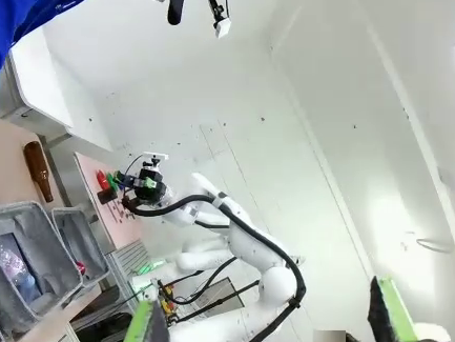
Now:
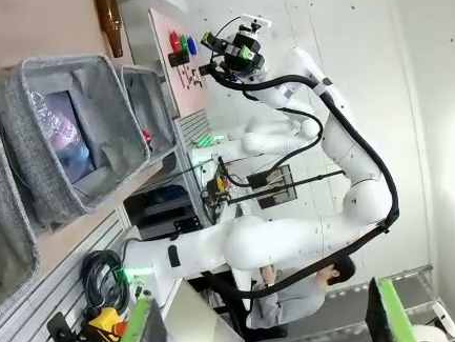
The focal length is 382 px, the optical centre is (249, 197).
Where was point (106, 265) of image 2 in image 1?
out of view
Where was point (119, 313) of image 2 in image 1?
out of view
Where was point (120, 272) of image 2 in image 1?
out of view
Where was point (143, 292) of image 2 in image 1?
out of view
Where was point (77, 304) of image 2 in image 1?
out of view
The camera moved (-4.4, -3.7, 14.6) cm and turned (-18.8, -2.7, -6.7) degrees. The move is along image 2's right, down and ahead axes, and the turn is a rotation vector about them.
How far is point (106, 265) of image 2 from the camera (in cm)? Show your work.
Same point in image 1: out of view, so can't triangulate
Depth: about 86.8 cm
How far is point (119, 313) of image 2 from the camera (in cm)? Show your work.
Same point in image 1: out of view, so can't triangulate
Depth: about 83.5 cm
